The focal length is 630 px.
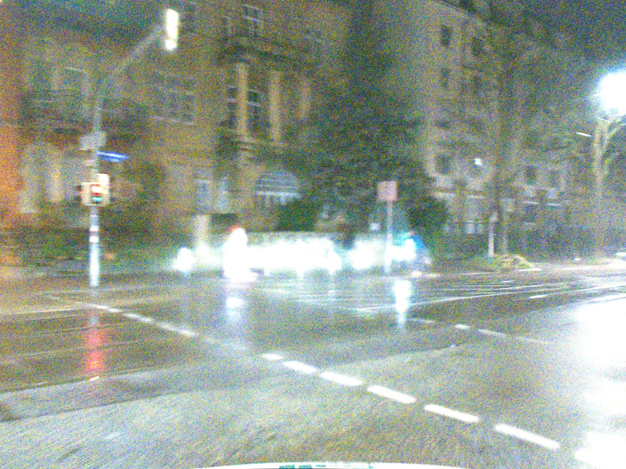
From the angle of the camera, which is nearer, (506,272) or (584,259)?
(506,272)

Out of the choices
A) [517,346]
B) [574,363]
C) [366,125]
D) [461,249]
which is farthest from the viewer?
[461,249]

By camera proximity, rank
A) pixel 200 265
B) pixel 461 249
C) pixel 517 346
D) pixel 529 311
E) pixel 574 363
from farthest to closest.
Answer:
pixel 461 249
pixel 200 265
pixel 529 311
pixel 517 346
pixel 574 363

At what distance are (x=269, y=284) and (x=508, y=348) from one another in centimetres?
1321

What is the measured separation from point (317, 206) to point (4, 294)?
635 inches

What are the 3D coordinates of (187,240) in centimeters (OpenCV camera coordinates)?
(-461, 21, 2314)

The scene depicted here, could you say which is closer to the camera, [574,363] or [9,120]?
[574,363]

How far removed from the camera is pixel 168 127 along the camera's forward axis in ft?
94.4

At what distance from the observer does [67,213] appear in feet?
76.0

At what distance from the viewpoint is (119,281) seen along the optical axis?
62.0 ft

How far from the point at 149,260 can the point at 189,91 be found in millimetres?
10176

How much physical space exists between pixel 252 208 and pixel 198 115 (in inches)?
197

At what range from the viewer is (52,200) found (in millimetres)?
25279

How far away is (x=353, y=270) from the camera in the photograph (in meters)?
26.1

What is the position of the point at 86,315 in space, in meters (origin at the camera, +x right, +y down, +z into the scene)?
(-3.96, 1.35, 10.94)

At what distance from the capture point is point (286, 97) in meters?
33.7

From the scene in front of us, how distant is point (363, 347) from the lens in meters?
8.16

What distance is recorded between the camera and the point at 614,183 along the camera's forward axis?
62.5 m

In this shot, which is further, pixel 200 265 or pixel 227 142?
pixel 227 142

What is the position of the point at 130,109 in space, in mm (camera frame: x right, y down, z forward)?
(-7411, -4819, 25369)

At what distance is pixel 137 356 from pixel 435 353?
368 centimetres

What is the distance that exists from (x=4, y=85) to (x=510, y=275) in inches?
899

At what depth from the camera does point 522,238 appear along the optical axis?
128ft
